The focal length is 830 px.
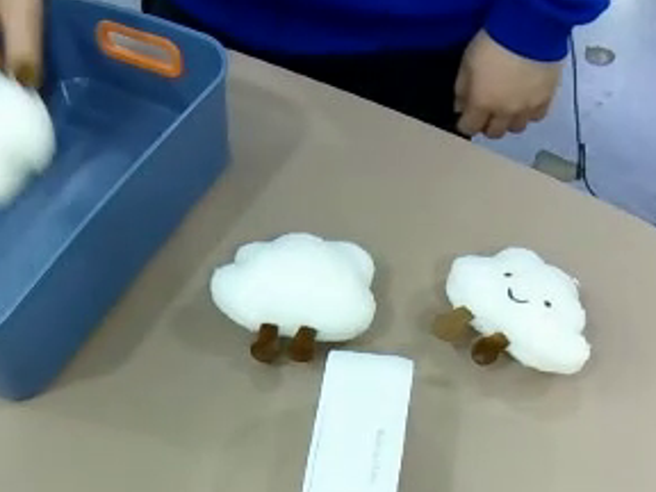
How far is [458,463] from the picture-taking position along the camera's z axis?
47.7 cm

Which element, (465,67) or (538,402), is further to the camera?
(465,67)

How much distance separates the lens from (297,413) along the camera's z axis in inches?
19.60

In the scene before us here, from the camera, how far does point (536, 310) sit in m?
0.49

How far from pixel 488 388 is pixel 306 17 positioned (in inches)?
14.82

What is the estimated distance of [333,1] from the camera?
0.67 metres

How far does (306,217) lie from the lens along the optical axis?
1.922 ft

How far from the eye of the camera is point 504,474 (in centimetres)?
47.2

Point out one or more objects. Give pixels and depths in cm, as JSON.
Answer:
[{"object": "clock", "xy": [354, 479], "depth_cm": 40.1}]

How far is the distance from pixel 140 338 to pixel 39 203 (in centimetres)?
14.4

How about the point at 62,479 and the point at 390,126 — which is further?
the point at 390,126

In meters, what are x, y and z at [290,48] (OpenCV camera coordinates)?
(-0.032, -0.184, 0.755)

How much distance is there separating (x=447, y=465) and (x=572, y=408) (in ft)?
0.30

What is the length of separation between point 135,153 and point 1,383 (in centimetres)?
21.6

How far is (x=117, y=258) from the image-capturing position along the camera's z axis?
0.52 meters

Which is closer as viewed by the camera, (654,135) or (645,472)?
(645,472)

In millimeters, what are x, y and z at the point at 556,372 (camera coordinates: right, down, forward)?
(141, 74, 489)

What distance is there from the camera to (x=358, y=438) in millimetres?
414
